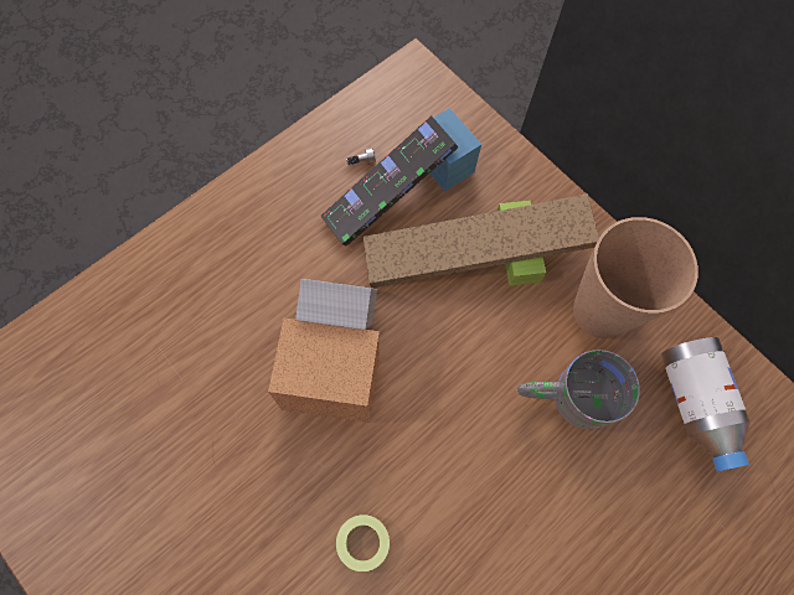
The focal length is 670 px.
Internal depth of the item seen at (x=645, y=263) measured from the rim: 0.13 meters
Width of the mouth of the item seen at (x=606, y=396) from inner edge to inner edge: 0.07 meters
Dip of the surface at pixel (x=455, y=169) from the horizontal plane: 89 deg
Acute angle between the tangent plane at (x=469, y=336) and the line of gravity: 90 deg
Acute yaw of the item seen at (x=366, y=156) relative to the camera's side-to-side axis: 18 deg
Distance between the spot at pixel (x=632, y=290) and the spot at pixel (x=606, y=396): 0.12 meters
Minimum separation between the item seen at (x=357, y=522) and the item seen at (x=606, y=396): 0.18 meters
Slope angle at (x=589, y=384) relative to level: 0 deg
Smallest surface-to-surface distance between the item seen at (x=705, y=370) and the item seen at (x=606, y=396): 0.05 meters
